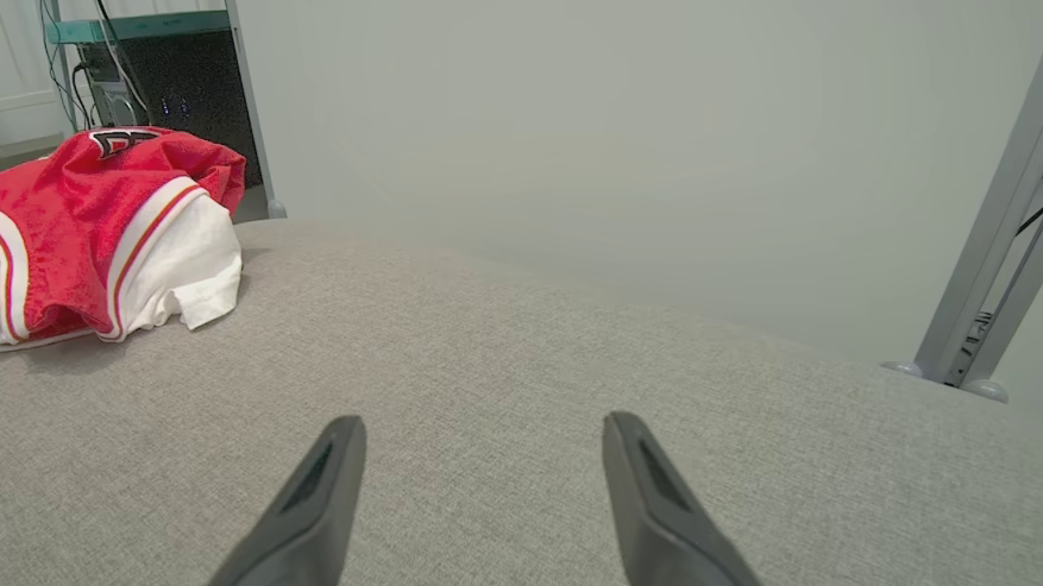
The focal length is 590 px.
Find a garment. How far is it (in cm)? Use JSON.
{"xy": [61, 239], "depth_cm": 31.6}
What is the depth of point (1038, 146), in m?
0.42
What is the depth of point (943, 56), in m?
0.43
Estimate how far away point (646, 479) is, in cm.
8.8
